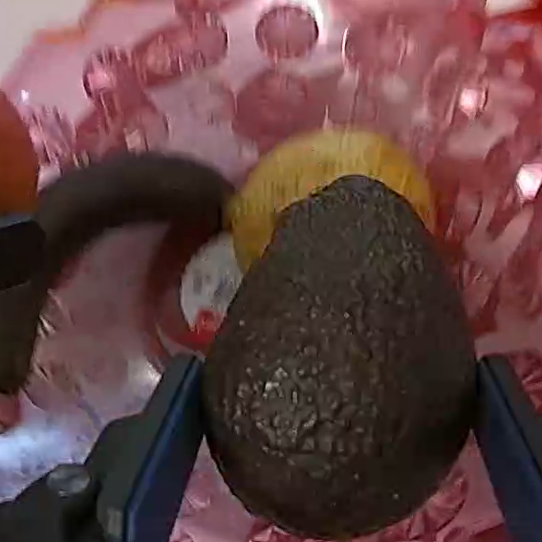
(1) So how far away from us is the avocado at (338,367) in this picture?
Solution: The camera is 10.2 centimeters from the avocado at (338,367).
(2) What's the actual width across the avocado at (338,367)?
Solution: Around 5.6 centimeters, I'd say.
